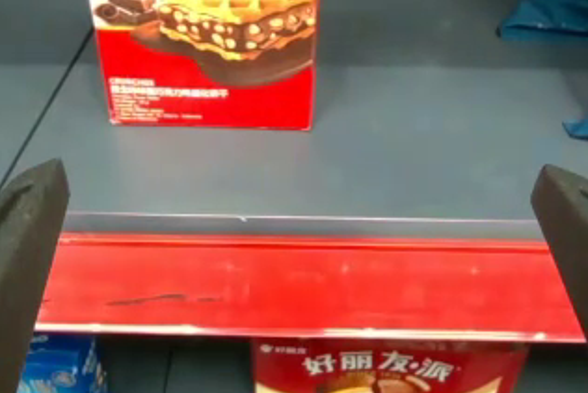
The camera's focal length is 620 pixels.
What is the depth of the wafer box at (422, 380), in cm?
60.3
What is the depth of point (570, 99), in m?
0.325
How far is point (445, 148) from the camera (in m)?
0.285
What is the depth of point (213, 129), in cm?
28.7
